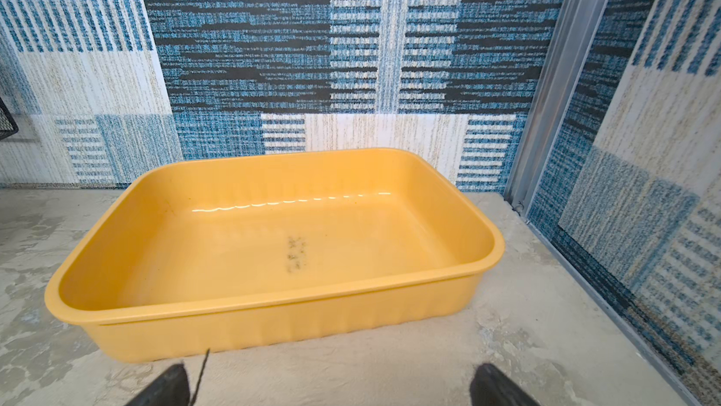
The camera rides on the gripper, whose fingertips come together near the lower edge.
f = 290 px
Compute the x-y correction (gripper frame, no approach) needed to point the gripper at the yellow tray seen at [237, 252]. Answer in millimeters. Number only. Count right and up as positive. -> [-114, -100]
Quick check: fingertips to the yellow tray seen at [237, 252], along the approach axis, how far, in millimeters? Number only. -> 230
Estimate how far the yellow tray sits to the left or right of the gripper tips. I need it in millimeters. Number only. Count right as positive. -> -114
